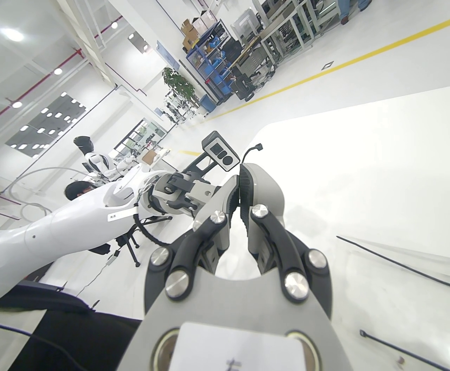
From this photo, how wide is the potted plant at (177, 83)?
60 cm
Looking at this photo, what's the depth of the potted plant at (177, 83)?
486 cm
